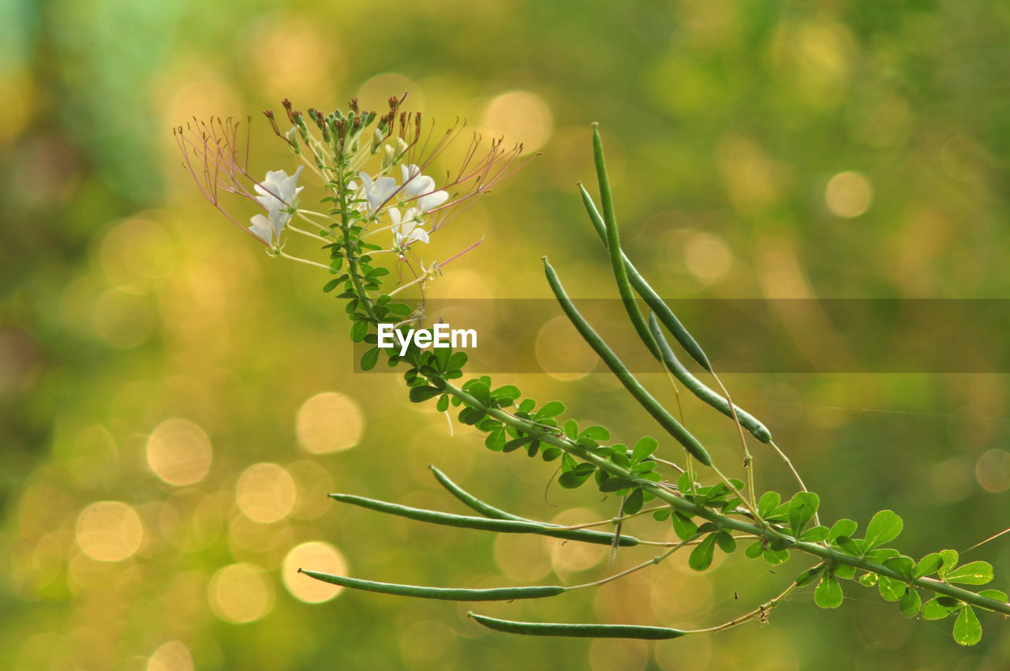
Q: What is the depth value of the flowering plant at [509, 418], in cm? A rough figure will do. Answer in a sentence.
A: Relative to the camera, the flowering plant at [509, 418] sits at a depth of 27 centimeters.
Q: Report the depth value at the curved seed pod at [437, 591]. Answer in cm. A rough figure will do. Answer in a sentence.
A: The curved seed pod at [437, 591] is at a depth of 27 centimeters.
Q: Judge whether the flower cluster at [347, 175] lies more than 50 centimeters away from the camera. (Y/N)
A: N
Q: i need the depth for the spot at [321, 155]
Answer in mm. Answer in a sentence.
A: The distance between the lens and the spot at [321, 155] is 274 millimeters.
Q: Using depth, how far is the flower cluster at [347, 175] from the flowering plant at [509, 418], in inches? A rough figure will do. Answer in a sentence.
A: The 3D distance between the flower cluster at [347, 175] and the flowering plant at [509, 418] comes to 3 inches.
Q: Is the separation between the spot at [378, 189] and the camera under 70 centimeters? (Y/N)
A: Y
